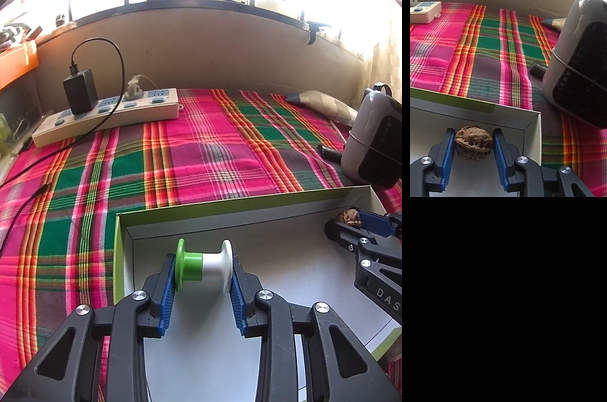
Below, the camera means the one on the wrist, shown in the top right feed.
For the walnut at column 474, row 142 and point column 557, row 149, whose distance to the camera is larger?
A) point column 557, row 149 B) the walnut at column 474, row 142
A)
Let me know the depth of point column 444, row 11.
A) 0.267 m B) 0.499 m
A)
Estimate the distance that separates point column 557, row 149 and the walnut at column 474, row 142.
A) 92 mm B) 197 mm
A)
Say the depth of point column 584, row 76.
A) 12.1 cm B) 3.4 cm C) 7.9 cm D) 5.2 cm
A)
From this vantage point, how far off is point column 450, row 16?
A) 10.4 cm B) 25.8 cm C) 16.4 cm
B)
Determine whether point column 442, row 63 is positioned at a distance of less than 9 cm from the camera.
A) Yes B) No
B)
